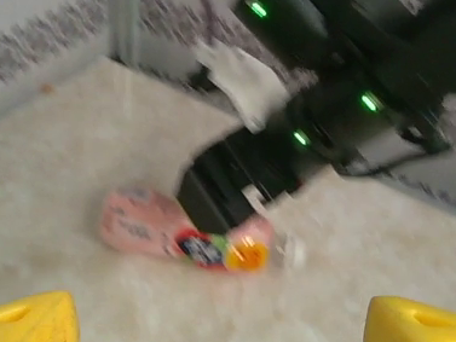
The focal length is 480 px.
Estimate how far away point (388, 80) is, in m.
0.248
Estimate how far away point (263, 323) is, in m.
0.459
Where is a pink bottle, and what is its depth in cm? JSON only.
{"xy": [144, 221], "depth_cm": 46.7}
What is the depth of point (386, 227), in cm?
56.8
